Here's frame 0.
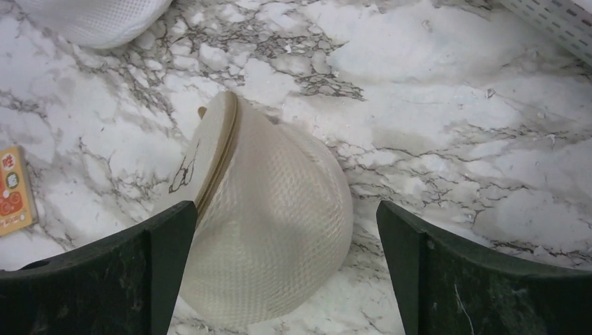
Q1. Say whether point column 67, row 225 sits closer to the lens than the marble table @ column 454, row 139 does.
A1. Nope.

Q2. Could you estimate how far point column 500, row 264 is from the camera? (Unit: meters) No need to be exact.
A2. 0.07 meters.

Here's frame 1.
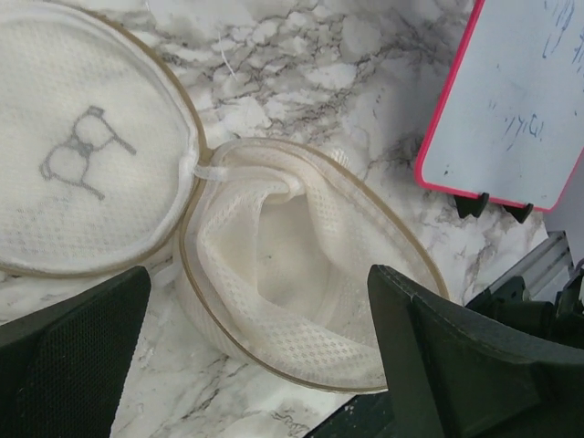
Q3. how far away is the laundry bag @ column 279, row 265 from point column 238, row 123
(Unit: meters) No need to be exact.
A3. 0.12 meters.

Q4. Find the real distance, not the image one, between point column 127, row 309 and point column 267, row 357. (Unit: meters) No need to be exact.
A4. 0.10 meters.

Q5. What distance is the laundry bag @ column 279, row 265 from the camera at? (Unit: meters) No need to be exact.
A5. 0.32 meters.

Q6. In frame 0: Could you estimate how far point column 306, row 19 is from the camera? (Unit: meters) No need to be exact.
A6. 0.29 meters.

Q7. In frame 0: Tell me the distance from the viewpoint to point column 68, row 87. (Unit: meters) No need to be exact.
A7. 0.37 meters.

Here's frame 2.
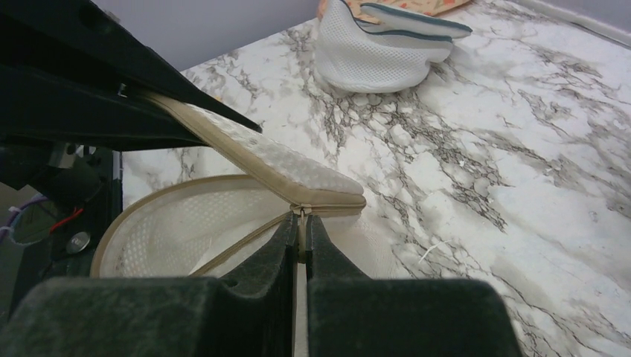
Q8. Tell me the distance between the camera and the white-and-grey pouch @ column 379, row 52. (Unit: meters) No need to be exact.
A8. 0.42 meters.

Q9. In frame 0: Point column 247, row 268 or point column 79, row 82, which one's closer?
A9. Point column 247, row 268.

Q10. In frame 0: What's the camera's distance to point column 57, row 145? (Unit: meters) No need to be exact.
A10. 0.38 meters.

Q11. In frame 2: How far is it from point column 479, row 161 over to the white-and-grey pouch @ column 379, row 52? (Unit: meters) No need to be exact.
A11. 0.19 meters.

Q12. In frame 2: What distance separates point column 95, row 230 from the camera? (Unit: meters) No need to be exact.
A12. 0.40 meters.

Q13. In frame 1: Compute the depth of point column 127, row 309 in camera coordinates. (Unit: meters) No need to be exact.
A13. 0.12 meters.

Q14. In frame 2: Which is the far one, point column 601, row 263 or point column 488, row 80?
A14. Point column 488, row 80.

